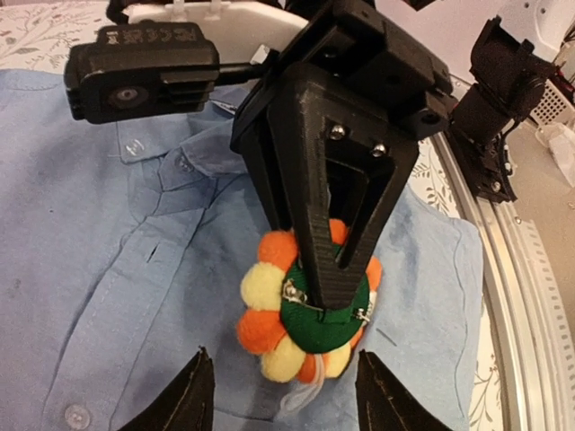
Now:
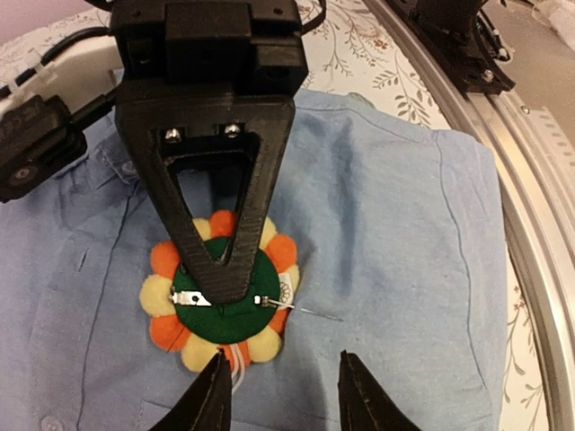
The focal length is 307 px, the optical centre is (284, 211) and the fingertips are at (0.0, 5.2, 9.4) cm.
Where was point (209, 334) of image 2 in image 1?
[303, 339]
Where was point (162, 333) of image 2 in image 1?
[255, 330]
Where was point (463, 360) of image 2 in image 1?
[450, 394]
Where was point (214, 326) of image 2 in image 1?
[309, 331]
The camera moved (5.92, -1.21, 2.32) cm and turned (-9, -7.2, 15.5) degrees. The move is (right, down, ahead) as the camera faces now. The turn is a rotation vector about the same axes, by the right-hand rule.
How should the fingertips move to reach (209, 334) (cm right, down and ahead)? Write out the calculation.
In image 1: (303, 339)
Lens distortion: noticeable, but triangulation still works here
Without the rotation = (303, 339) rotated by (9, 7.2, -15.5) degrees = (366, 274)
Disparity in x = 366 - 209 = 157 px
Pixels from centre = 366 - 284 = 82 px
Depth = (focal length * move right - pixels from centre * move ahead) / disparity = (307 * 5.92 - 82 * 2.32) / 157 = (1817.44 - 190.24) / 157 = 1627.2 / 157 = 10.4 cm
Right of the camera ≈ -2.7 cm
Down from the camera ≈ 4.5 cm
Offset = (right, down, depth) - fingertips = (-2.7, 4.5, 10.4) - (0.0, 5.2, 9.4) = (-2.7, -0.7, 1.0) cm
Between the fingers? maybe
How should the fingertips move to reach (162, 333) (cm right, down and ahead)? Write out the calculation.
In image 1: (255, 330)
Lens distortion: too large to triangulate
Estimated depth ≈ 10.3 cm
Right of the camera ≈ -4.6 cm
Down from the camera ≈ 4.6 cm
Offset = (right, down, depth) - fingertips = (-4.6, 4.6, 10.3) - (0.0, 5.2, 9.4) = (-4.6, -0.6, 0.9) cm
Between the fingers? maybe
